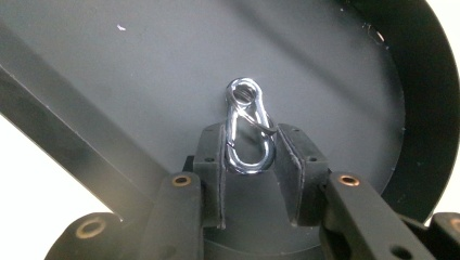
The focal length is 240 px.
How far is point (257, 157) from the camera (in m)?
0.10
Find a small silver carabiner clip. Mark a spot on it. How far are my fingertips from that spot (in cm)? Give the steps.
Where the fingertips would meet: at (248, 143), depth ≈ 11.2 cm
Small silver carabiner clip: at (243, 88), depth ≈ 11.5 cm
Ahead = object depth − fingertip depth = 11.5 − 11.2 = 0.3 cm
Right of the fingertips ≈ -0.2 cm
Down from the fingertips ≈ -2.7 cm
Straight-line distance = √(ahead² + right² + down²) = √(0.3² + (-0.2)² + (-2.7)²) = 2.7 cm
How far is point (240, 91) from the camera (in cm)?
11.2
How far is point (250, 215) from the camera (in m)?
0.12
